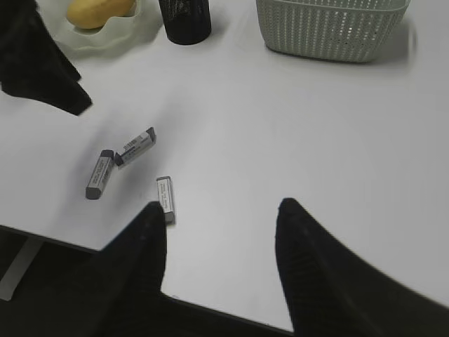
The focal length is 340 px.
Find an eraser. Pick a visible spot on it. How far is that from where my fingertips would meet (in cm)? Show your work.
Where the fingertips would meet: pixel (222, 227), depth ≈ 12.1 cm
Eraser: pixel (165, 199), depth ≈ 37.6 cm
Ahead = object depth - fingertip depth = 37.6 - 12.1 = 25.5 cm
Right of the fingertips ≈ -6.5 cm
Down from the fingertips ≈ 2.3 cm
Straight-line distance = sqrt(ahead^2 + right^2 + down^2) = sqrt(25.5^2 + (-6.5)^2 + 2.3^2) = 26.4 cm
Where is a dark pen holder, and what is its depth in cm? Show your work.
Position in the image: (184, 21)
Edge pixels: (163, 22), (210, 22)
Size in the image = 210 - 163 = 47 px
Actual size ≈ 7.4 cm
Depth = focal length * actual size / size in the image = 340 * 7.4 / 47 = 53.5 cm
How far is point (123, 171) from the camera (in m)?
0.416
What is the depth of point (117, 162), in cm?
41.7
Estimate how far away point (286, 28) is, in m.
0.478
